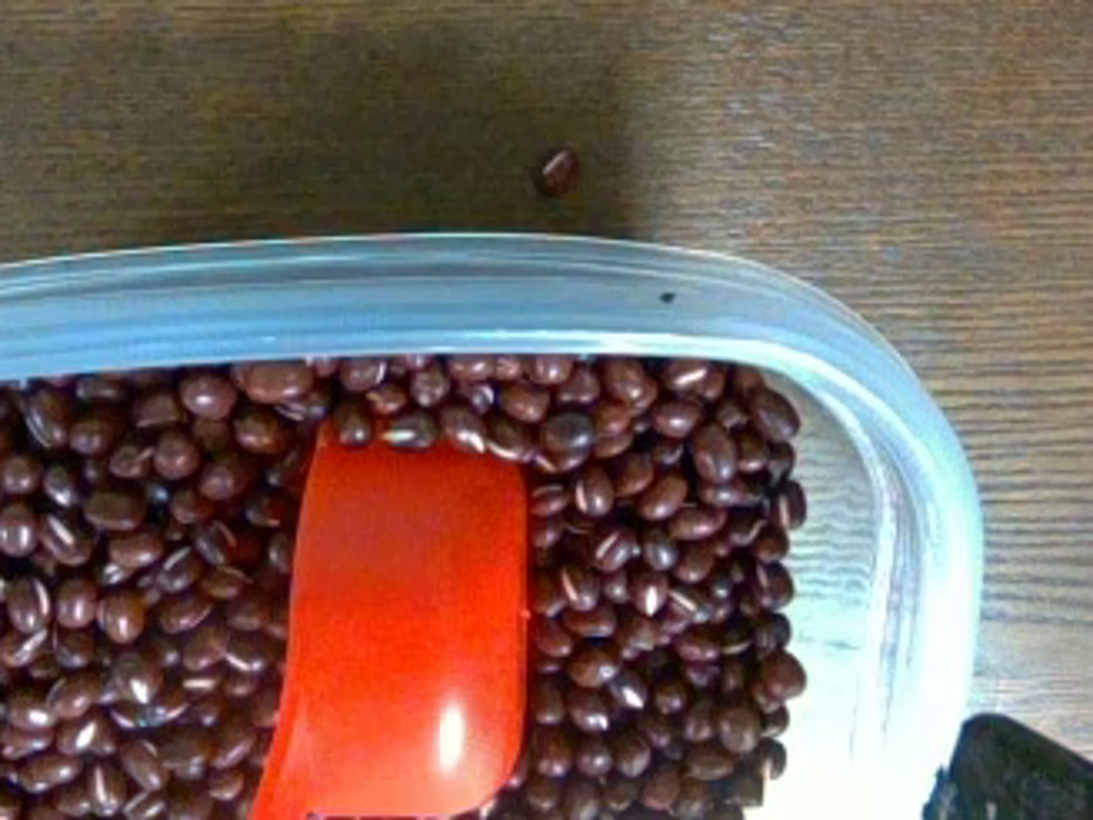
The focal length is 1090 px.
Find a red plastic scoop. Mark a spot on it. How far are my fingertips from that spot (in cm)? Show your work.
Where the fingertips would meet: at (428, 760), depth ≈ 9.5 cm
Red plastic scoop: at (408, 655), depth ≈ 13.7 cm
Forward = object depth − fingertip depth = 13.7 − 9.5 = 4.2 cm
Right of the fingertips ≈ -0.3 cm
Down from the fingertips ≈ 0.2 cm
Straight-line distance = √(forward² + right² + down²) = √(4.2² + (-0.3)² + 0.2²) = 4.2 cm
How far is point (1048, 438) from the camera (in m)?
0.210
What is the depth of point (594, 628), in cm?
16.0
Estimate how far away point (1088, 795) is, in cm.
7.5
